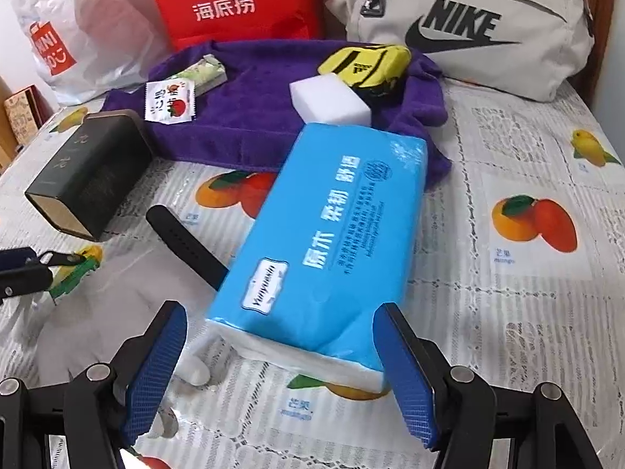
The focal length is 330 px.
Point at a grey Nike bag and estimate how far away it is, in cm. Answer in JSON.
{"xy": [504, 24], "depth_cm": 26.3}
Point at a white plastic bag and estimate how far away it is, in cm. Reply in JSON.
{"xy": [92, 43], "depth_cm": 38.3}
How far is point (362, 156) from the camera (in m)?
0.19
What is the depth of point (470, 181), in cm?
24.0
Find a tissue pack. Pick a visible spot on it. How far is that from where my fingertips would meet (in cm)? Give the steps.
Where the fingertips would meet: at (283, 312), depth ≈ 12.9 cm
Tissue pack: at (328, 247), depth ≈ 15.8 cm
Ahead = object depth − fingertip depth = 15.8 − 12.9 = 2.9 cm
Right of the fingertips ≈ 2.2 cm
Down from the fingertips ≈ -2.4 cm
Straight-line distance = √(ahead² + right² + down²) = √(2.9² + 2.2² + (-2.4)²) = 4.4 cm
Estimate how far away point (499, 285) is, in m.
0.18
